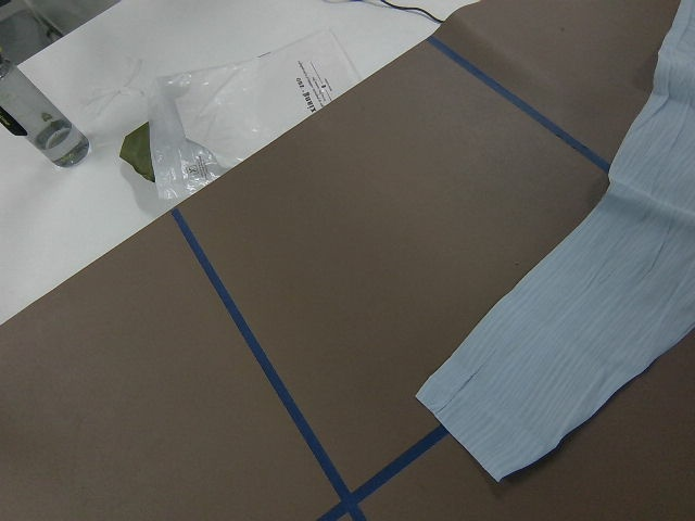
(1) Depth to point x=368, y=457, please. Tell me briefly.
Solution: Point x=368, y=457 lies at roughly 0.44 m from the camera.
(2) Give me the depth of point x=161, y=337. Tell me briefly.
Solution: Point x=161, y=337 appears at a camera distance of 0.54 m.
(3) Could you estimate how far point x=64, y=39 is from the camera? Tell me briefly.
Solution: The camera is separated from point x=64, y=39 by 1.04 m.
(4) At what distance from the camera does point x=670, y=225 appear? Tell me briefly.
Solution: The distance between the lens and point x=670, y=225 is 0.48 m.
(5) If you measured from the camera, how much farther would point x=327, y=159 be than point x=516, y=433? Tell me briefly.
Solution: The front-to-back separation from point x=516, y=433 back to point x=327, y=159 is 0.18 m.
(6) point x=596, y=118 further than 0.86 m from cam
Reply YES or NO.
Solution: NO
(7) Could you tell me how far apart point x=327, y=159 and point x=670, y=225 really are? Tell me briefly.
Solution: A straight line from point x=327, y=159 to point x=670, y=225 would be 0.37 m long.
